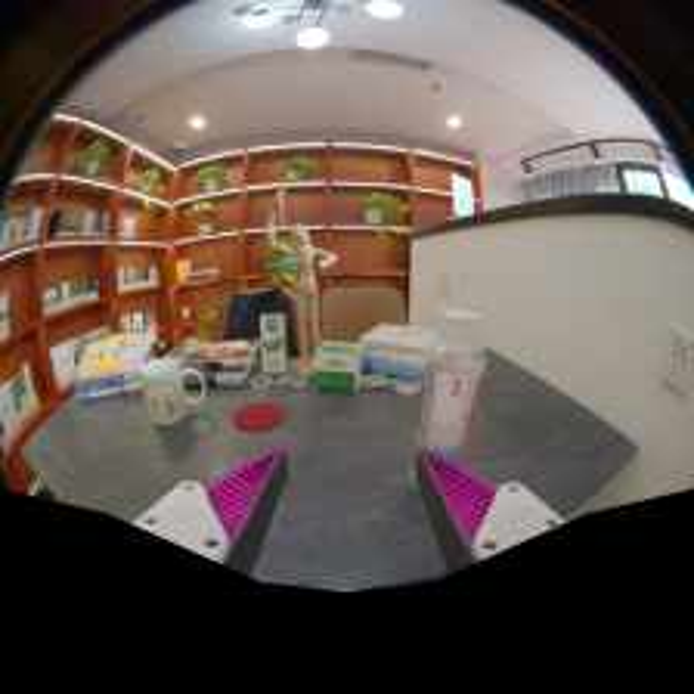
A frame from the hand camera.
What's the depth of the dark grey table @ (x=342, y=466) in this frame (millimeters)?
316 mm
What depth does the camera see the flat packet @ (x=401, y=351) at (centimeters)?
55.7 cm
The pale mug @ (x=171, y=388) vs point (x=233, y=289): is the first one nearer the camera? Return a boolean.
True
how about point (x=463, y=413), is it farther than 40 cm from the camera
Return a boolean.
False
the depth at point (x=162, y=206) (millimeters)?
1918 mm
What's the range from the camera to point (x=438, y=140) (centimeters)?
203.0 cm
